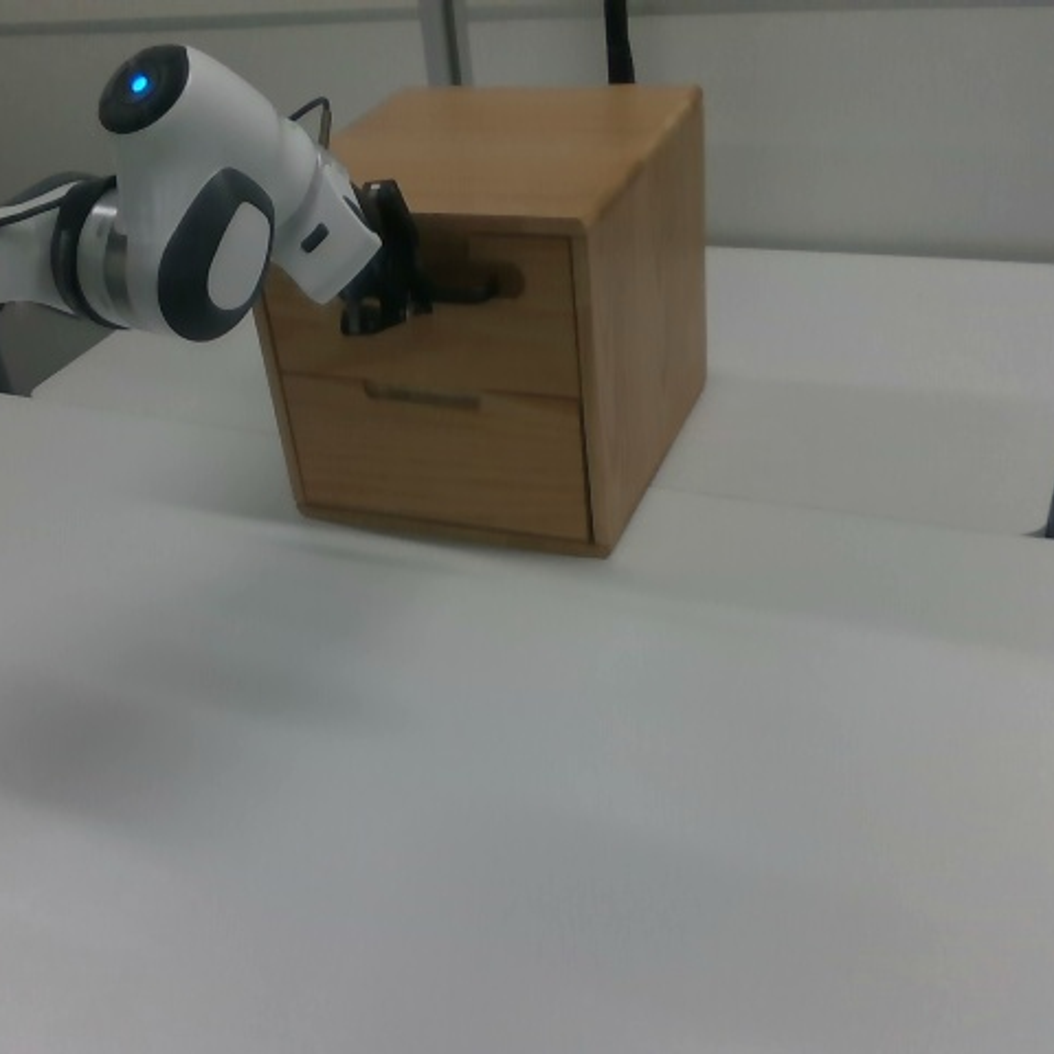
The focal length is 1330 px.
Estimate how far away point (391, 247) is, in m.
1.06
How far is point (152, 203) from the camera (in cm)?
84.4
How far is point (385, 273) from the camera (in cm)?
105.6
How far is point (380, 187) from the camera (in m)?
1.07
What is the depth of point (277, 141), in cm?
89.2
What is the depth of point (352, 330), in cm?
105.6
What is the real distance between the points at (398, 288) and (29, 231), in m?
0.30
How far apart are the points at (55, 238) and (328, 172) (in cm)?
19.2
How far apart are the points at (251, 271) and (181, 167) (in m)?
0.08
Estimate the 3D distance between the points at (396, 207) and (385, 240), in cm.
4.2
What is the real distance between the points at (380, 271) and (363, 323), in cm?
4.4
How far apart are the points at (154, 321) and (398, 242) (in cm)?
27.0
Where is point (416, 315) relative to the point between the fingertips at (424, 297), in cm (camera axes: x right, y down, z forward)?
-0.7, 1.9, -2.2
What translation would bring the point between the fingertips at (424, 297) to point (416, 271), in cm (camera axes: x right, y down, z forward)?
-0.7, -1.6, -3.2
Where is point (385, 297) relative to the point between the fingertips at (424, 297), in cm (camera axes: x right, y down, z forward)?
-3.2, 0.7, -4.2
